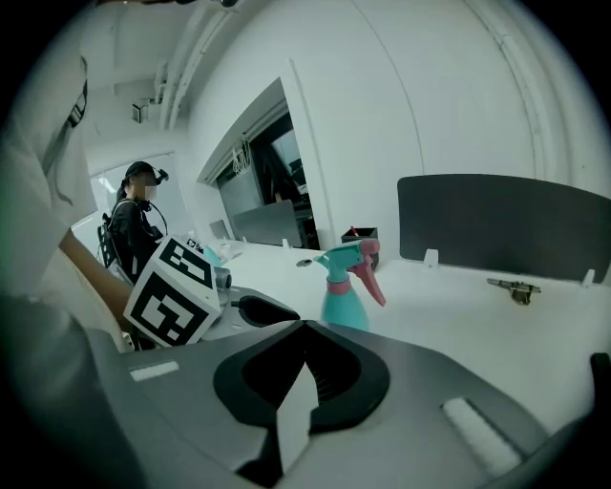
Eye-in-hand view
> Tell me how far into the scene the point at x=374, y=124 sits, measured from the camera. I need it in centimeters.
44.8 cm
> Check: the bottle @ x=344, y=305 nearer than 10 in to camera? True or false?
true
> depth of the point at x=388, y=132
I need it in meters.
0.434 m
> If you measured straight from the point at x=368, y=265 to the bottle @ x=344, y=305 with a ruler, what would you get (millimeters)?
62 mm
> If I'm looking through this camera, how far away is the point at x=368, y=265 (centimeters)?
13.6 cm
